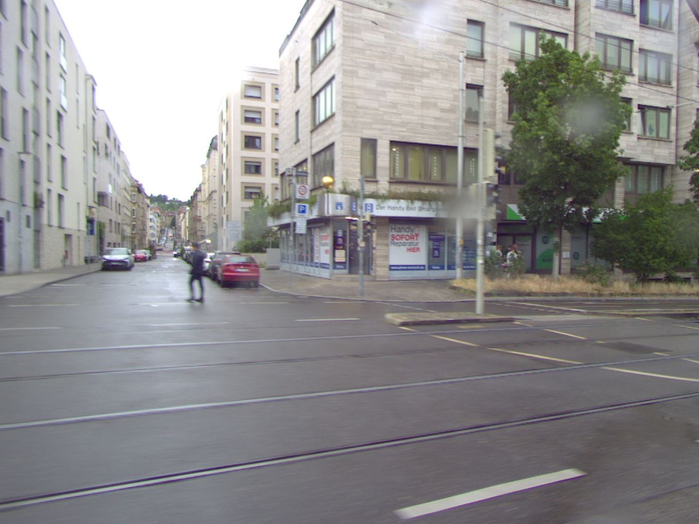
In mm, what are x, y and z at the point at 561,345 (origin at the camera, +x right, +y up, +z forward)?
(3736, -1420, 8855)

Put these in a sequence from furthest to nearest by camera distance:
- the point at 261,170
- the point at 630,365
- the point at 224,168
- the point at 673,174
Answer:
1. the point at 224,168
2. the point at 261,170
3. the point at 673,174
4. the point at 630,365

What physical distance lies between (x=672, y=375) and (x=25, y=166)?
1272 inches

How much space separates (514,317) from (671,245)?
15.1 meters

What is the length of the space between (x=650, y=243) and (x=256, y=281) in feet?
59.0

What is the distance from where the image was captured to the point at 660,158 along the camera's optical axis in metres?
30.0

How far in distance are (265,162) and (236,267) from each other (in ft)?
126

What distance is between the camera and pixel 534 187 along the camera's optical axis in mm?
22373

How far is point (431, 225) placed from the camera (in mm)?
29054

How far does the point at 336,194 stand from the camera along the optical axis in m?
23.2

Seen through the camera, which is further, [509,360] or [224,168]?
[224,168]

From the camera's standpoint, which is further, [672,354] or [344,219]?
[344,219]

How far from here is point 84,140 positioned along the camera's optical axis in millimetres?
48932

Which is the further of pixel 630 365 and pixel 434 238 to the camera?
pixel 434 238

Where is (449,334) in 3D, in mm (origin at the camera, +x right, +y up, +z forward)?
(1888, -1329, 9562)

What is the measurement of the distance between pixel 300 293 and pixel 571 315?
1008 centimetres

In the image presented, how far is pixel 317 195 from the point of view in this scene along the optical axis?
24734 millimetres

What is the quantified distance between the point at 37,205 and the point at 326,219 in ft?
60.9

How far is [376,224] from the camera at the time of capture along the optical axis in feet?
80.1

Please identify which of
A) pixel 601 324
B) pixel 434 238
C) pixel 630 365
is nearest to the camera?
pixel 630 365

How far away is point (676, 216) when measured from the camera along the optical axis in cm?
2334

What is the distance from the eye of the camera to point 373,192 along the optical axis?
2428cm

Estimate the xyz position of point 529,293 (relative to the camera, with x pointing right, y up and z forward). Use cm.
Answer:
(739, -124, 2063)
